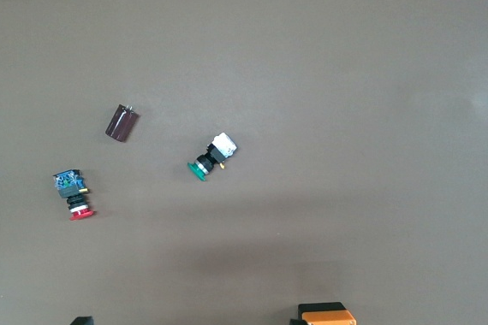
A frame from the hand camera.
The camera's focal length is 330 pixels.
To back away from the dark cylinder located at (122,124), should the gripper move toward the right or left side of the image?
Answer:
Right.
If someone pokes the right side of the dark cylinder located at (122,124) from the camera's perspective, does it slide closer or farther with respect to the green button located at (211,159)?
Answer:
Farther.
